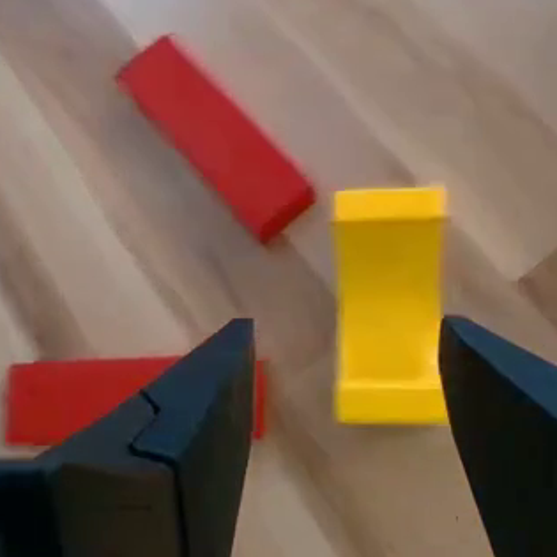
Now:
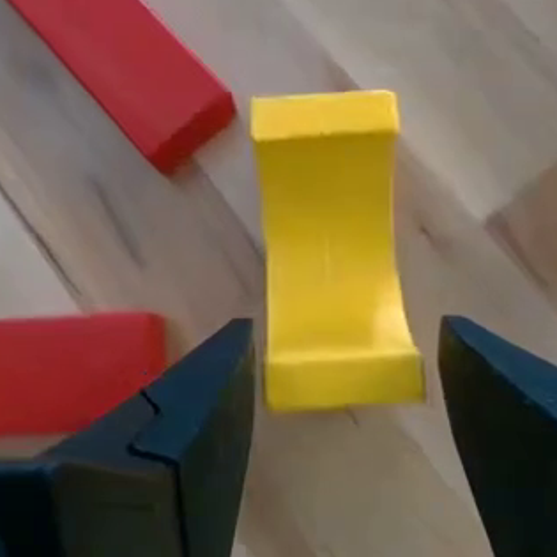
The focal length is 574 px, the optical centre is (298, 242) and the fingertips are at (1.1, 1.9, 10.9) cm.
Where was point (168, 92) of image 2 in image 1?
[266, 185]
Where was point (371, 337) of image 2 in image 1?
[422, 371]
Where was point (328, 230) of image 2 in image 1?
[390, 291]
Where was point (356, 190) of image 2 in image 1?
[412, 260]
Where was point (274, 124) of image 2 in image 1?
[350, 211]
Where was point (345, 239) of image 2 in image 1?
[402, 298]
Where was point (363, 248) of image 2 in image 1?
[416, 305]
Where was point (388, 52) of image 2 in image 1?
[439, 147]
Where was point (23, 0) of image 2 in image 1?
[162, 119]
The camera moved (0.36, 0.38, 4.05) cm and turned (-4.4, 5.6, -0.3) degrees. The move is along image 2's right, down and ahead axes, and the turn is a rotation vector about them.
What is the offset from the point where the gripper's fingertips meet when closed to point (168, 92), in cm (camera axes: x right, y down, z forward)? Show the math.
Same point in image 1: (266, 185)
Lens distortion: small
With the camera's turn undone = (266, 185) rotated by (4.4, -5.6, 0.3) degrees = (209, 139)
Shift in y = 139 − 92 = 47 px
Pixels from centre = 139 − 242 = -103 px
Depth = (focal length × move down − pixels from centre × move ahead) ÷ shift = (574 × 0.38 − (-103) × 4.05) ÷ 47 = (218.12 − (-417.15)) ÷ 47 = 635.27 ÷ 47 = 13.5 cm
Right of the camera = (x − centre x) × depth ÷ focal length = (168 − 298) × 13.5 ÷ 574 = -3.1 cm
Down from the camera = (y − centre y) × depth ÷ focal length = (92 − 242) × 13.5 ÷ 574 = -3.5 cm
Offset = (right, down, depth) − fingertips = (-3.1, -3.5, 13.5) − (1.1, 1.9, 10.9) = (-4.2, -5.4, 2.6) cm
Would closing now pinch that exact spot? no
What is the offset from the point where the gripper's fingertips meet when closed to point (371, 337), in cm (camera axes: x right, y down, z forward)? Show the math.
Same point in image 1: (422, 371)
Lens distortion: small, but the parallax is too slight for a reliable depth
Depth ≈ 11.0 cm
Right of the camera = (x − centre x) × depth ÷ focal length = (371 − 298) × 11.0 ÷ 574 = 1.4 cm
Down from the camera = (y − centre y) × depth ÷ focal length = (337 − 242) × 11.0 ÷ 574 = 1.8 cm
Offset = (right, down, depth) − fingertips = (1.4, 1.8, 11.0) − (1.1, 1.9, 10.9) = (0.3, -0.1, 0.1) cm
Would closing now pinch that exact spot? yes
